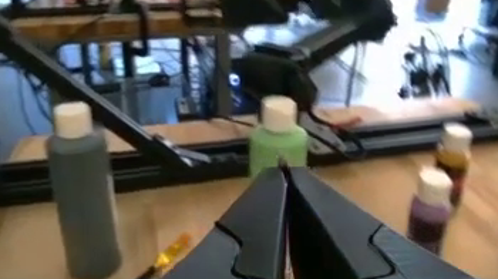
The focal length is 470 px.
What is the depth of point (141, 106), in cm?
241.6
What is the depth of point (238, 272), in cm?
6.1
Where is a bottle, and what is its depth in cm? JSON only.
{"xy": [77, 148], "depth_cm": 36.8}
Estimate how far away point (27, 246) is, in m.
0.46
